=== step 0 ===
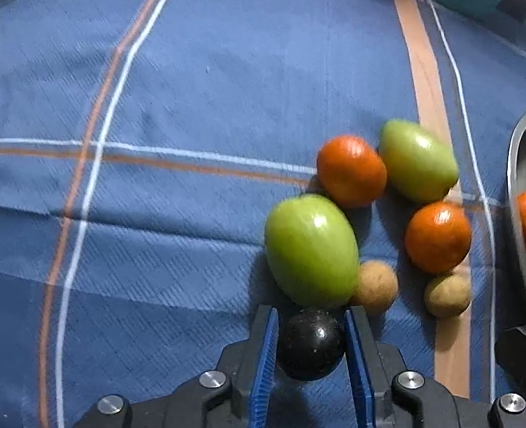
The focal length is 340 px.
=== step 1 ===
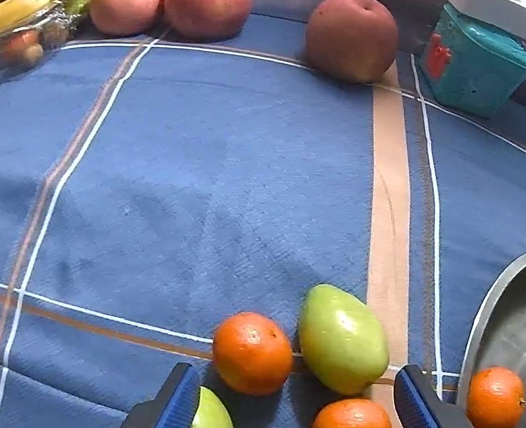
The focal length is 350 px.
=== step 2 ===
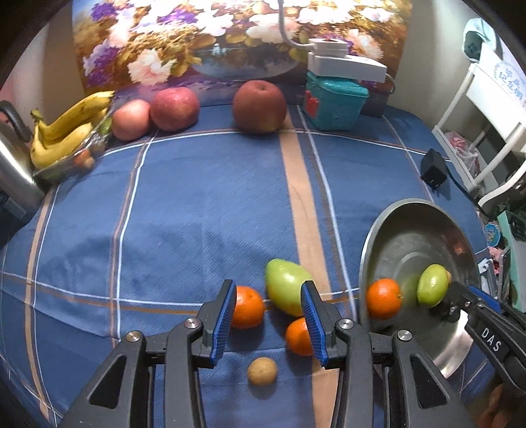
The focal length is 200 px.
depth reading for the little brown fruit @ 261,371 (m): 0.132
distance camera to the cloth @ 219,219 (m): 0.201
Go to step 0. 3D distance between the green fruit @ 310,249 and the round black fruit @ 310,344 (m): 0.038
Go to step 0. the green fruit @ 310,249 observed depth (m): 0.131
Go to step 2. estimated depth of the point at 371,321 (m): 0.167
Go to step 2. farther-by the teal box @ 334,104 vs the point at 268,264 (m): 0.058
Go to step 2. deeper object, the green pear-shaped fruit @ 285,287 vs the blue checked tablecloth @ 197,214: blue checked tablecloth
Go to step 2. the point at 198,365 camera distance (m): 0.063
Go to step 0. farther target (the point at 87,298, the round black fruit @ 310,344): point at 87,298
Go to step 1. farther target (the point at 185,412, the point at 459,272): point at 459,272
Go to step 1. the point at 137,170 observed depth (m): 0.207
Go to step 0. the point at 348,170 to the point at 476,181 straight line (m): 0.111
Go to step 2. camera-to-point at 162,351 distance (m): 0.063
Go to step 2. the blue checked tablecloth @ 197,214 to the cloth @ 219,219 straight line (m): 0.026
